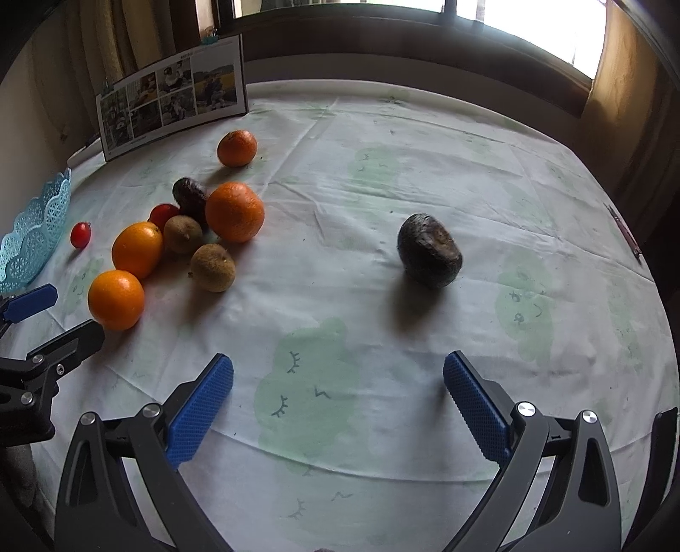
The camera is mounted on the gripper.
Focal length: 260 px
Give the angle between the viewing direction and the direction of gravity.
around 35°
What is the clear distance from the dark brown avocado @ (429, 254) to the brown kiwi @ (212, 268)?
around 87 mm
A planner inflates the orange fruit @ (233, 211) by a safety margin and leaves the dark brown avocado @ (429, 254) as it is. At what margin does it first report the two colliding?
around 78 mm
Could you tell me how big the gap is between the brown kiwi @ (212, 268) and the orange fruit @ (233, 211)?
around 12 mm
